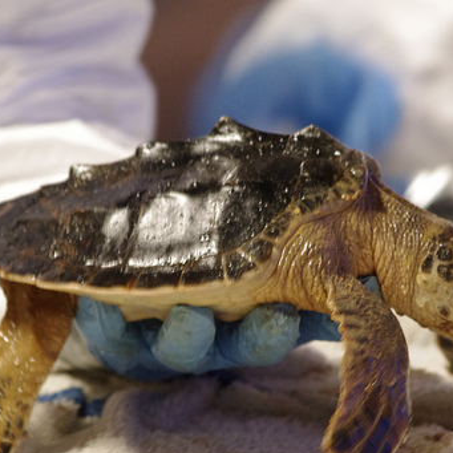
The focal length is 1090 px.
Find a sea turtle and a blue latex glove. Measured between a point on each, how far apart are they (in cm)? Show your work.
Sea turtle: pixel (231, 267), depth ~ 38.9 cm
Blue latex glove: pixel (197, 338), depth ~ 41.3 cm
Offset across the image ~ 2.9 cm
Depth offset = 41.3 - 38.9 = 2.4 cm
Total distance = sqrt(offset across the image**2 + depth offset**2) = sqrt(2.9**2 + 2.4**2) = 3.8 cm
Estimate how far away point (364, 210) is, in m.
0.42
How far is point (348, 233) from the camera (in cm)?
41.9
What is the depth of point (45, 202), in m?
0.44
